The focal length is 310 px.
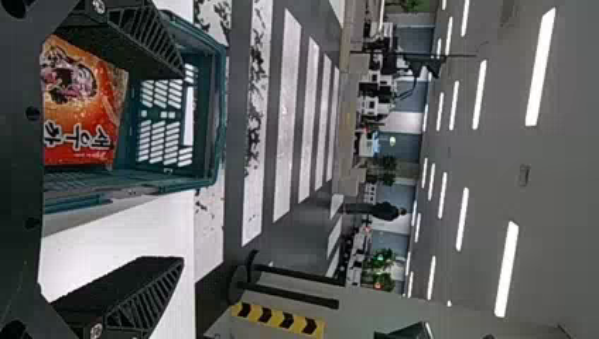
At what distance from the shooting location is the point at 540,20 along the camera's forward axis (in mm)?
3627

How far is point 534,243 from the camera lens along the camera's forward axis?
3168mm

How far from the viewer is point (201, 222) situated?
6.699ft

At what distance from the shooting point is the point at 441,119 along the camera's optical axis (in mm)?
9771

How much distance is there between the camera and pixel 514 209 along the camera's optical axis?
147.22 inches

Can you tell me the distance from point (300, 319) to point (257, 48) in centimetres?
226.8

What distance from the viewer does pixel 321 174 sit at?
18.347 ft

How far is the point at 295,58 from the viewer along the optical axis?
355.3 cm

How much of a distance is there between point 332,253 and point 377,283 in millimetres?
3674

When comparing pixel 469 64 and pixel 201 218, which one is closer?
pixel 201 218

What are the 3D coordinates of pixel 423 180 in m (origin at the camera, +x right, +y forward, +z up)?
(5.180, 12.836, -0.508)

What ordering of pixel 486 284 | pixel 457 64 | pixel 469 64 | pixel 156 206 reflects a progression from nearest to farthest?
pixel 156 206
pixel 486 284
pixel 469 64
pixel 457 64

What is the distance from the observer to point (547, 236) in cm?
294.5

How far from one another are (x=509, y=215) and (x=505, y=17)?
3.092 metres

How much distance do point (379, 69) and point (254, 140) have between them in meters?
7.205

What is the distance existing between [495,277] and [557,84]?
255.2 centimetres

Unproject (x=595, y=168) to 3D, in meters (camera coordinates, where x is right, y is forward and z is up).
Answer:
(2.314, 2.378, -0.006)

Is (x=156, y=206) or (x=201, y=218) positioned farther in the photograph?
(x=201, y=218)

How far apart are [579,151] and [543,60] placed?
135.9 cm

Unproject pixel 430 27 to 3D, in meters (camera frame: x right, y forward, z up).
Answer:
(5.873, 13.693, 6.336)

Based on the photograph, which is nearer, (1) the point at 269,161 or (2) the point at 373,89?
(1) the point at 269,161

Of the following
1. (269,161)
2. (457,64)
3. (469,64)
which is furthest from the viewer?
(457,64)

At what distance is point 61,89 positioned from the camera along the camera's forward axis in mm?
335
